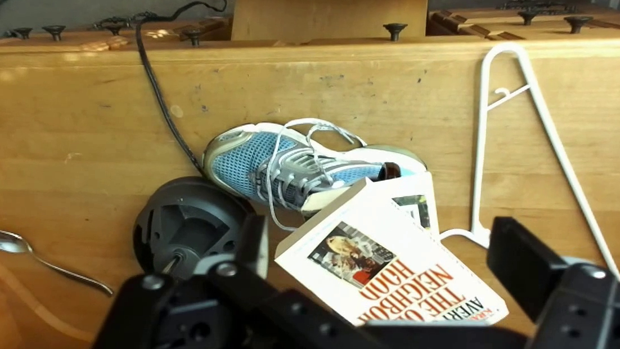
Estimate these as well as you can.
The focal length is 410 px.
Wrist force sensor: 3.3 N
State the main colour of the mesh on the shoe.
The mesh on the shoe is light blue.

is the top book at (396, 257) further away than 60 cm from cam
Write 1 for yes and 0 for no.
0

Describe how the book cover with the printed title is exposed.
Bright and somewhat overexposed.

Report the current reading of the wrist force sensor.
3.3 N

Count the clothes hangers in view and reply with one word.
One

